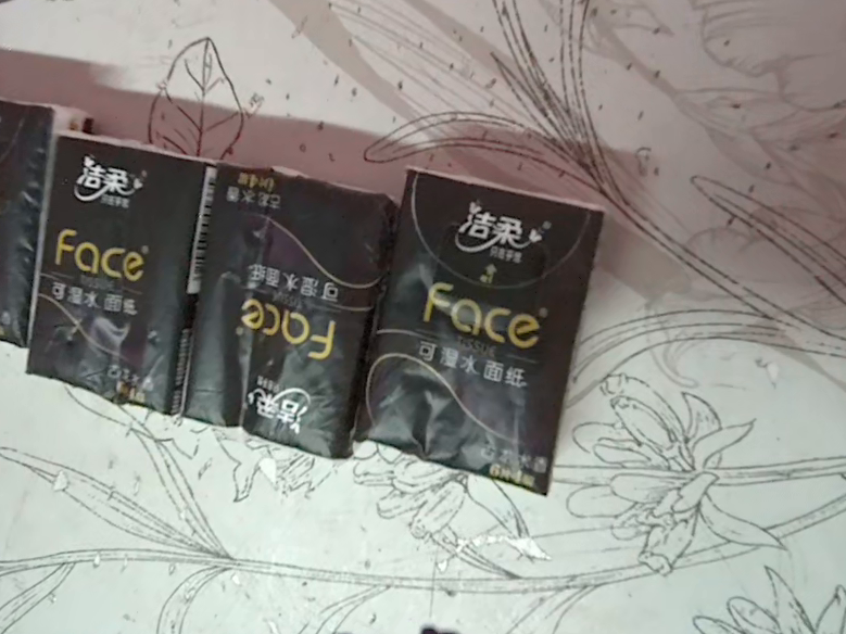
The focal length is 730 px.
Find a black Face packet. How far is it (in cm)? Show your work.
Pixel: (128, 200)
Opposite edges: (101, 395), (135, 144)
Span in the image = sqrt((135 - 101)^2 + (395 - 144)^2) = 253 px
True span ≈ 6.2 cm
Depth = focal length * true span / span in the image = 730 * 6.2 / 253 = 17.9 cm
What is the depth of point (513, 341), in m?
0.164
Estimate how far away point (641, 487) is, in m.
0.181
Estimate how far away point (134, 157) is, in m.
0.189
